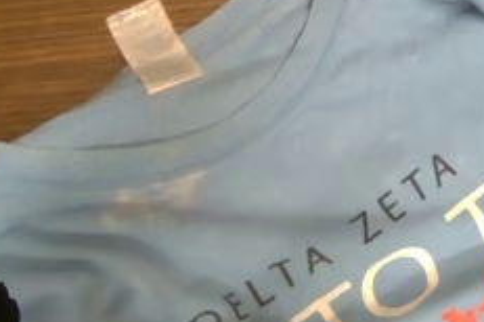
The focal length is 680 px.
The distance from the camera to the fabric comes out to 0.319m.
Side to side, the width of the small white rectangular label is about 0.024m.
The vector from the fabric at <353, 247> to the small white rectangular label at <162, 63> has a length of 0.125m.
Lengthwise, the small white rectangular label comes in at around 0.044m.
